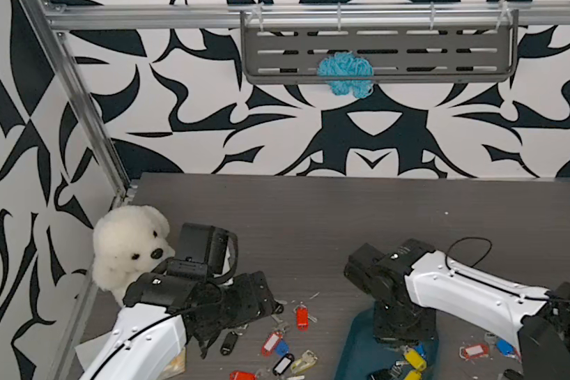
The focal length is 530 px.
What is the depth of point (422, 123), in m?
1.15
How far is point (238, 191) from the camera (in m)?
1.22
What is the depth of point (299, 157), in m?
1.22
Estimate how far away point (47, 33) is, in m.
0.95
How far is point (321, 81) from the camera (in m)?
0.94
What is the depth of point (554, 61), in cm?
103.5
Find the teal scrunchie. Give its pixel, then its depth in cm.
(339, 64), 92.3 cm
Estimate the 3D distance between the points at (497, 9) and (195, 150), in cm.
69.3
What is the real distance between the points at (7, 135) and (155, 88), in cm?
29.4
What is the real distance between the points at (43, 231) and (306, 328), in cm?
51.8
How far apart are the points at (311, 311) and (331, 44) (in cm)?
49.4
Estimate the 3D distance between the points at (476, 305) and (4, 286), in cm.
75.5
